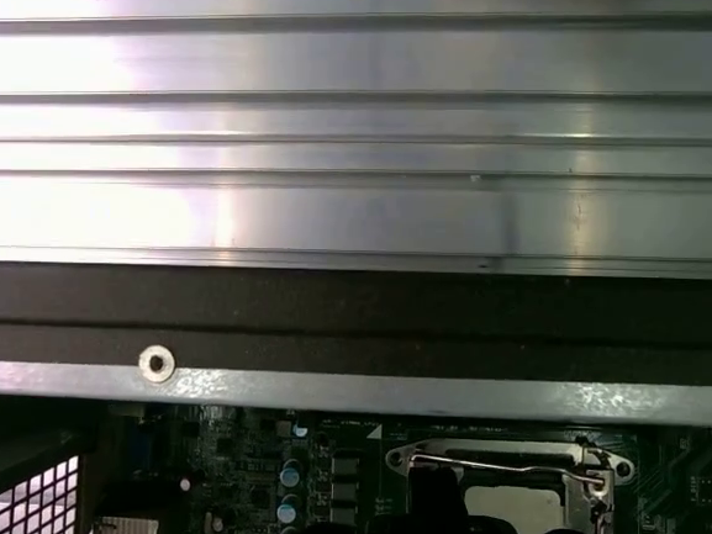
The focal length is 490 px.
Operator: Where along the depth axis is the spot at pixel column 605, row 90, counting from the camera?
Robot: I'd say 23.4 centimeters.
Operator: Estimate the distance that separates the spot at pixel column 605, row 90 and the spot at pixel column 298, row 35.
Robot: Around 15.5 centimeters.
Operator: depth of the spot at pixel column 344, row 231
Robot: Around 24.8 centimeters.
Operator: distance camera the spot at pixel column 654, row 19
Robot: Roughly 23.2 centimeters.
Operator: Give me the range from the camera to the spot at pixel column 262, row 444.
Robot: Looks like 21.4 centimeters.
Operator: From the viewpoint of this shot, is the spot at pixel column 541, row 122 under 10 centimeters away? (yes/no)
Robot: No
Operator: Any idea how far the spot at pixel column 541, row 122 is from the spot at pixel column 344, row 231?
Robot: My estimate is 11.0 centimeters.
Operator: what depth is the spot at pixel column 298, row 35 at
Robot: Close to 24.8 centimeters.
